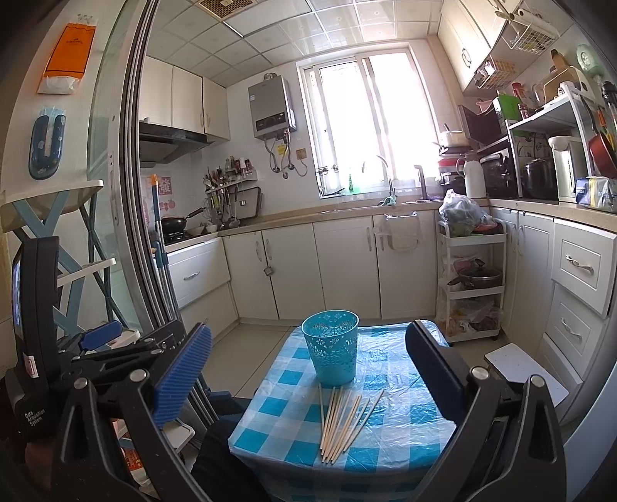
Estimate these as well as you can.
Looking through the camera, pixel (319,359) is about 1.7 ft away.
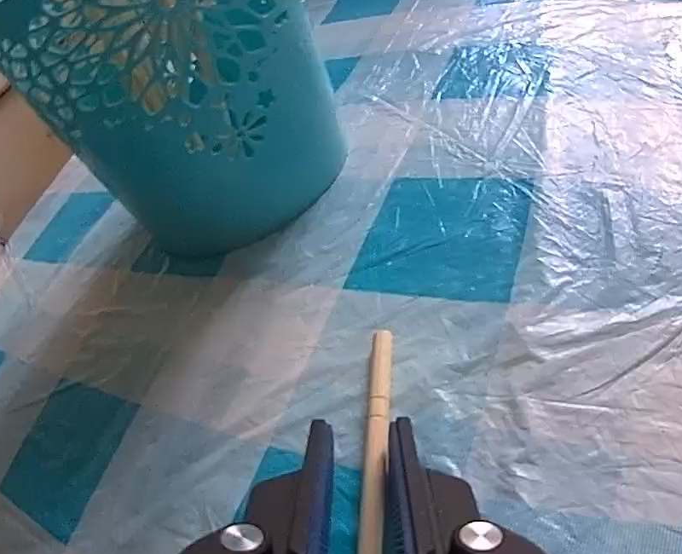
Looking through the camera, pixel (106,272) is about 0.8 ft away.
